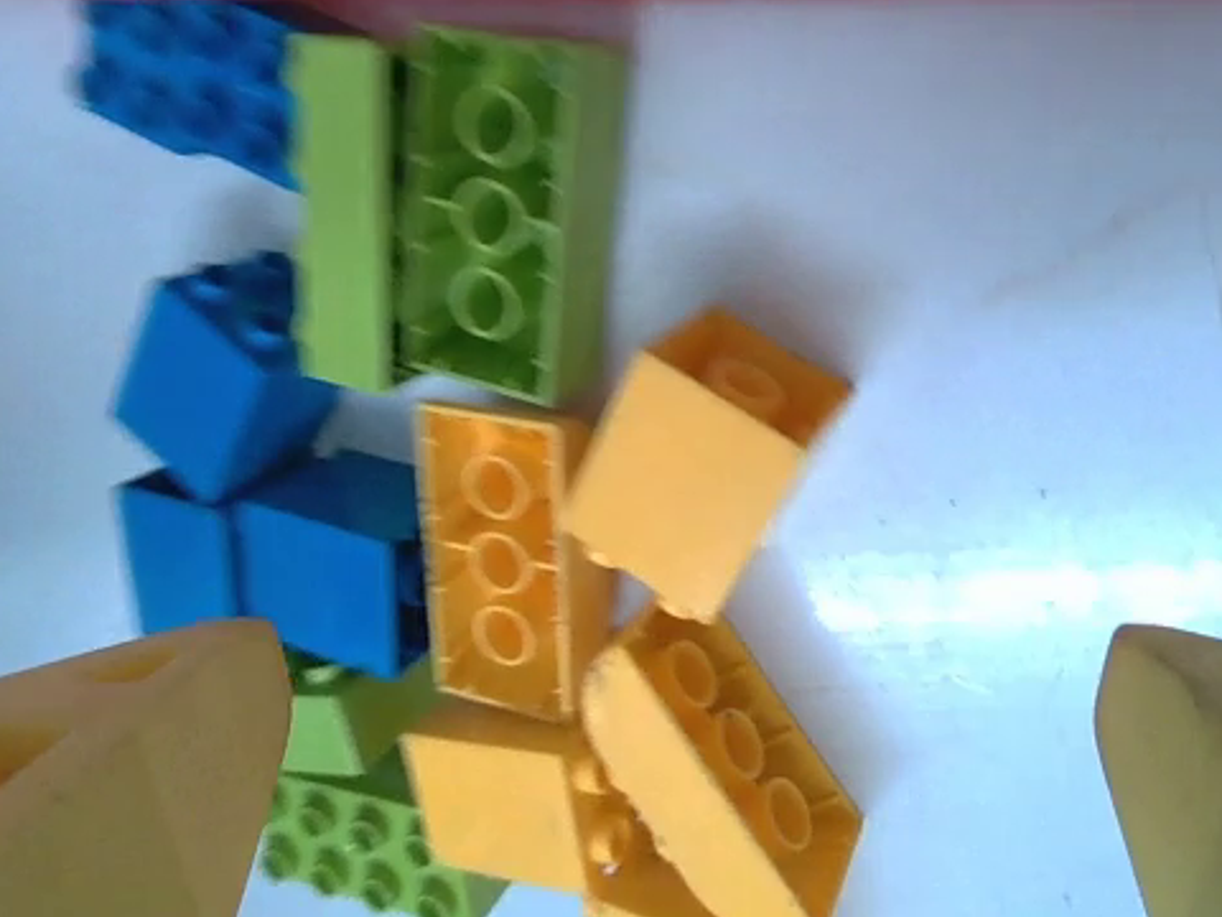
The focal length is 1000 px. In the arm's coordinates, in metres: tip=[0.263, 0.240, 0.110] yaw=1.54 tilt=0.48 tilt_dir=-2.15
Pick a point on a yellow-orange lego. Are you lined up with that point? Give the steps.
Yellow-orange lego: pixel (716, 416)
Going straight down, the gripper lands at: (906, 400)
Error right in the image ~ -0.024 m
Error up in the image ~ 0.004 m
Image right, in the arm's axes = (cos(yaw), sin(yaw)) = (cos(1.54), sin(1.54)) = (0.031, 1.000)
Image up, in the arm's axes = (-sin(yaw), cos(yaw)) = (-1.000, 0.031)
Move = error right * image right + error up * image up = -0.024 * (0.031, 1.000) + 0.004 * (-1.000, 0.031) = (-0.005, -0.024) m
Goal = tip + move = (0.263, 0.240) + (-0.005, -0.024) = (0.258, 0.216) m
Length of the move = sqrt((-0.005)**2 + (-0.024)**2) = 0.025 m
Lined up (within 0.02 m)? 0.025 >= 0.02, so no
